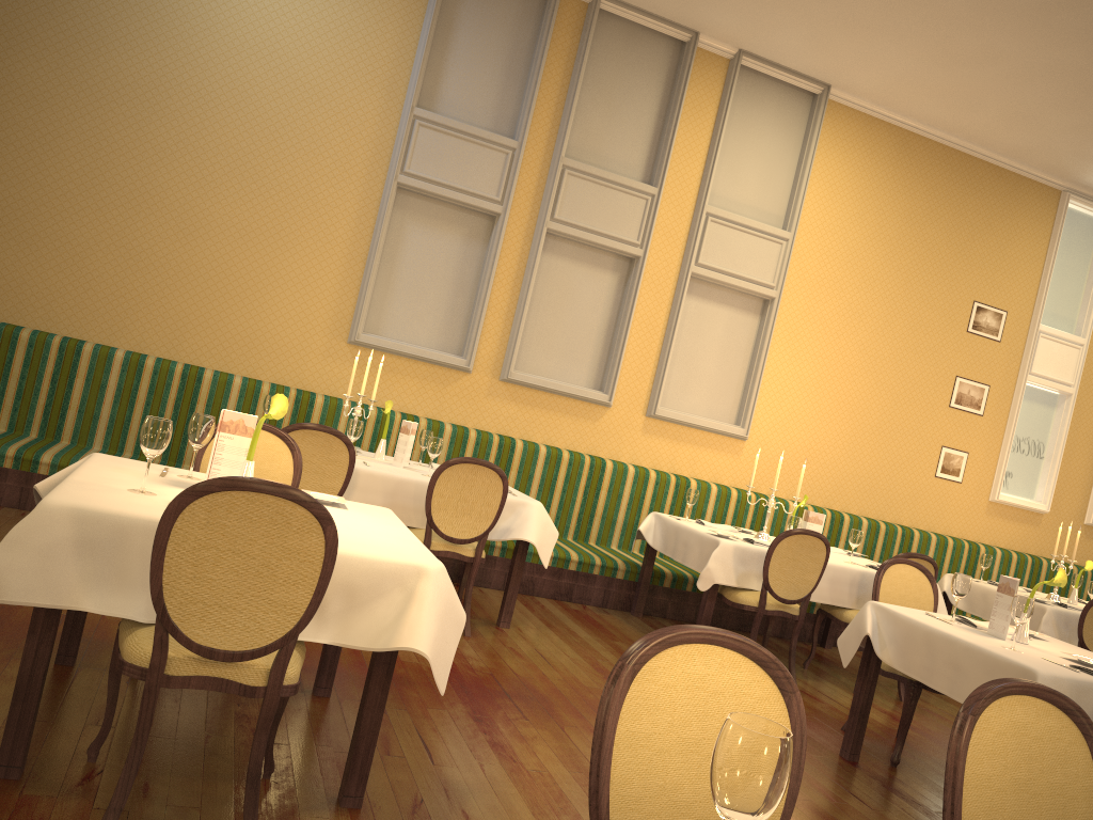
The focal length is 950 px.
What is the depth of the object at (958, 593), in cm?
445.1
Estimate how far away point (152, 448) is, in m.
2.80
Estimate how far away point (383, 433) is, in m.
5.74
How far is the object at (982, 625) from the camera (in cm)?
450.7
